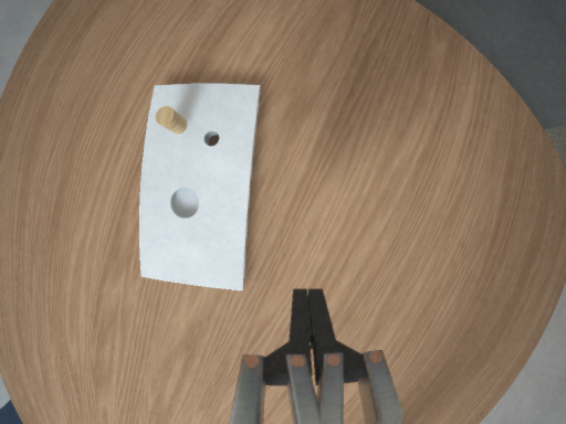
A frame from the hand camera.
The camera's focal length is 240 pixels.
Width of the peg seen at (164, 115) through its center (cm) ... 1.2cm
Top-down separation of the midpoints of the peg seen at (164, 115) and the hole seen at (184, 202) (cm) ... 5.3cm
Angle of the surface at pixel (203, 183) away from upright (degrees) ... 90 degrees
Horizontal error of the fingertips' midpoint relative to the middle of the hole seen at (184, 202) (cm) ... 8.5cm
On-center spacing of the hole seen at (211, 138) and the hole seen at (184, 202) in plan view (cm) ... 4.6cm
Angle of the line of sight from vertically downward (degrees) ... 6 degrees
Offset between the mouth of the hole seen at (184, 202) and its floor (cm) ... 0.7cm
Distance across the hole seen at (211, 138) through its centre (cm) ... 1.0cm
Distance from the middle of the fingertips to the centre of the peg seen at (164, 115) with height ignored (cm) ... 12.3cm
